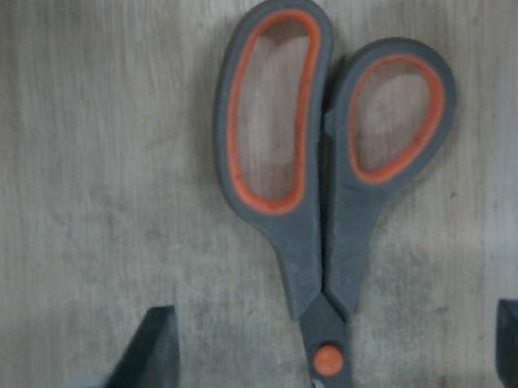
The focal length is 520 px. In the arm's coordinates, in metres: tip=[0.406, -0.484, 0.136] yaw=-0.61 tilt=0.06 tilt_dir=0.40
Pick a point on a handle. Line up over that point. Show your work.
Handle: at (288, 220)
Spot straight below the gripper: (330, 300)
Error right in the picture ≈ -0.013 m
Error up in the picture ≈ 0.027 m
Picture right, in the arm's axes = (cos(yaw), sin(yaw)) = (cos(-0.61), sin(-0.61)) = (0.820, -0.573)
Picture up, in the arm's axes = (-sin(yaw), cos(yaw)) = (0.573, 0.820)
Move = error right × picture right + error up × picture up = -0.013 × (0.820, -0.573) + 0.027 × (0.573, 0.820) = (0.005, 0.030) m
New position = tip + move = (0.406, -0.484) + (0.005, 0.030) = (0.411, -0.454) m
Length of the move = √(0.005² + 0.030²) = 0.030 m
Lined up before moving (within 0.02 m)? 0.030 ≥ 0.02, so no
